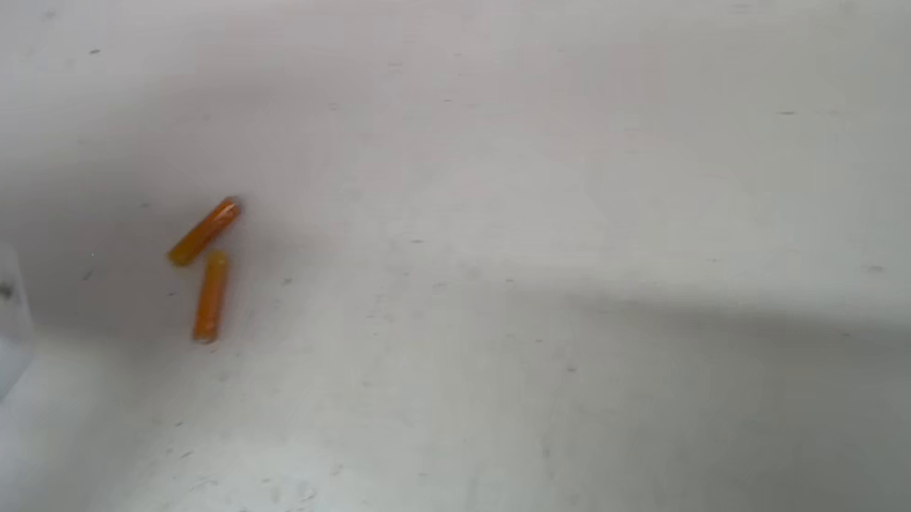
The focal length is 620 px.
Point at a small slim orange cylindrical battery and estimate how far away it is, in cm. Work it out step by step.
Location: (183, 254)
Edge pixels: (173, 263), (237, 201)
Apparent size = √((237 − 173)² + (263 − 201)²) = 89 px
Physical size ≈ 4.4 cm
Depth = focal length × physical size / apparent size = 620 × 4.4 / 89 = 30.7 cm
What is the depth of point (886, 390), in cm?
18.7
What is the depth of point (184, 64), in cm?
41.2
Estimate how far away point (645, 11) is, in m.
0.286
